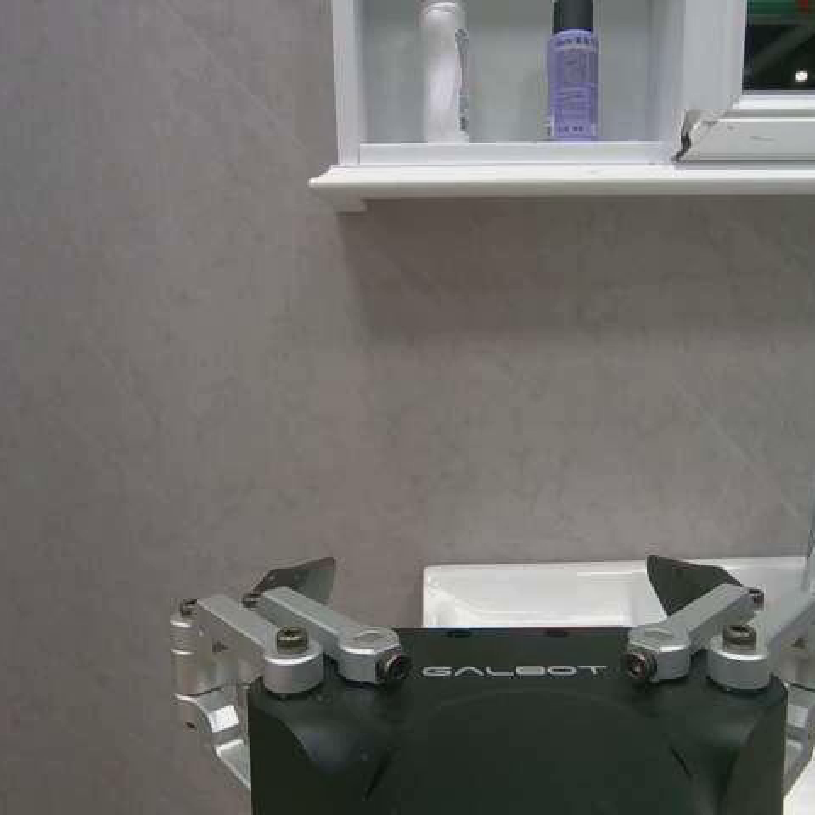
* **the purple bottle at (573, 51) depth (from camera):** 0.55m.
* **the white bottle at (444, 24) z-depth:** 0.55m.
